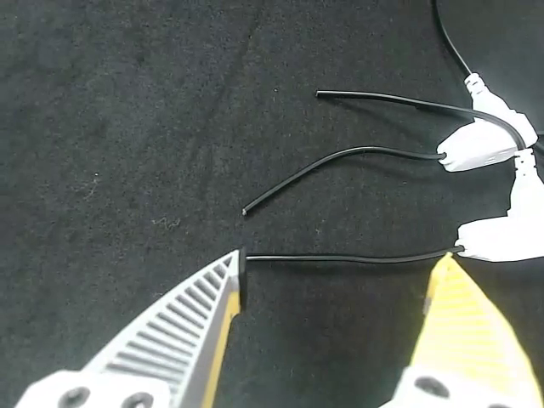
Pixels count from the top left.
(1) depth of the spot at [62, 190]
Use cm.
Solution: The camera is 19.3 cm from the spot at [62, 190].
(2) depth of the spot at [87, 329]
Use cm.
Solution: The camera is 17.6 cm from the spot at [87, 329].
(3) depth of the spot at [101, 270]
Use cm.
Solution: The camera is 18.4 cm from the spot at [101, 270].
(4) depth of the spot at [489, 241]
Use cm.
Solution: The camera is 20.4 cm from the spot at [489, 241].
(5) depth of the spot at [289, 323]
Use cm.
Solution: The camera is 19.3 cm from the spot at [289, 323].
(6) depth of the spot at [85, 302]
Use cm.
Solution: The camera is 17.9 cm from the spot at [85, 302].
